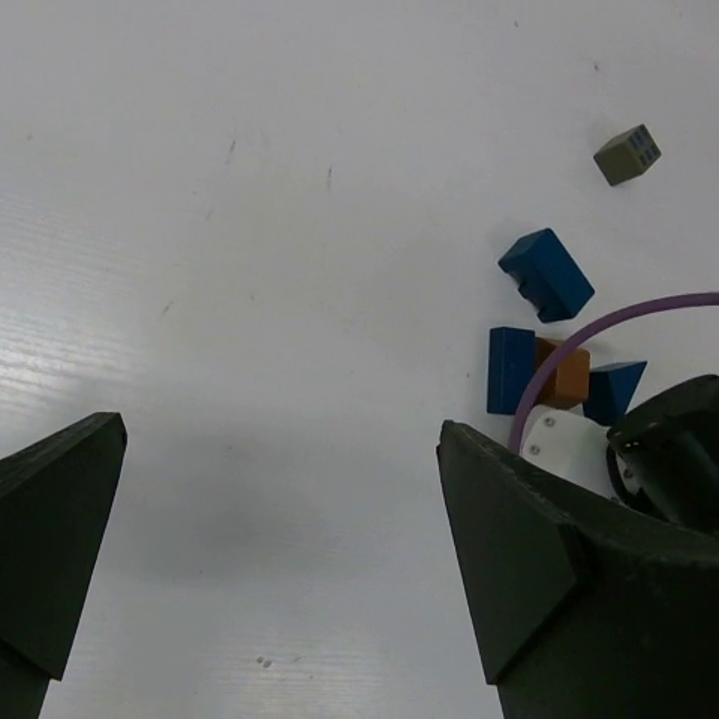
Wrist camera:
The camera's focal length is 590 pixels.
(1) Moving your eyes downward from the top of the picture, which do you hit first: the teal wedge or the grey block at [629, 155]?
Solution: the grey block
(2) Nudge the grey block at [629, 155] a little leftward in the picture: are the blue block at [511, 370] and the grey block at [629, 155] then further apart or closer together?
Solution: closer together
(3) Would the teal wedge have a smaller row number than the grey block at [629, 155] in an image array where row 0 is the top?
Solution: no
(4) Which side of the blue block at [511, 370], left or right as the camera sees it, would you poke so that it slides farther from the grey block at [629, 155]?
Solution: right
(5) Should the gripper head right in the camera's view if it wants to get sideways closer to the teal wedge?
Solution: yes
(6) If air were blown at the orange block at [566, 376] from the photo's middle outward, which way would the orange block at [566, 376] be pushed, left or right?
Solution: right
